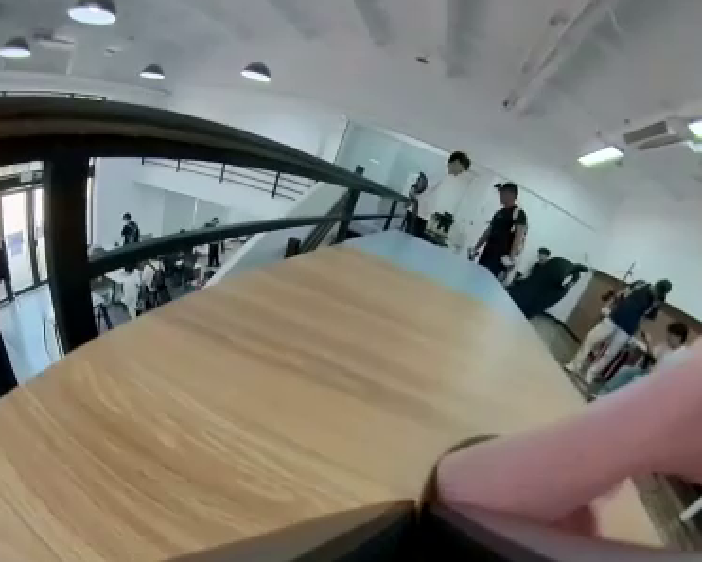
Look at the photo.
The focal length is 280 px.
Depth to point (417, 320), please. Point (417, 320) sits about 25.0 inches away.
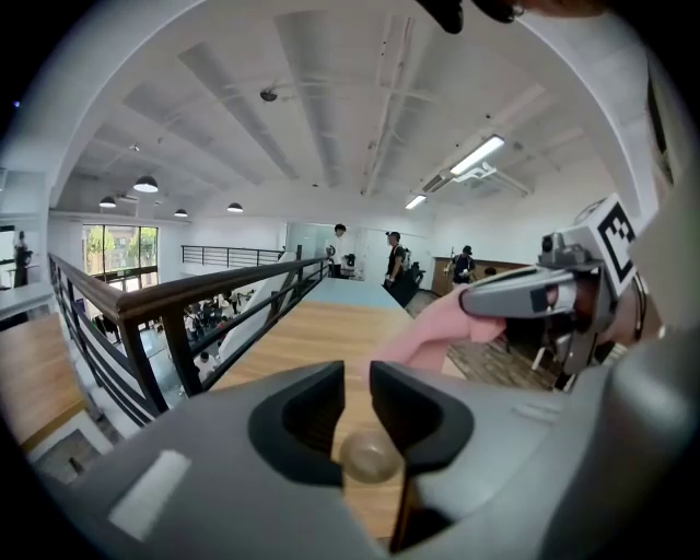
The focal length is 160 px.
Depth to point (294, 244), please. Point (294, 244) sits about 244.8 inches away.
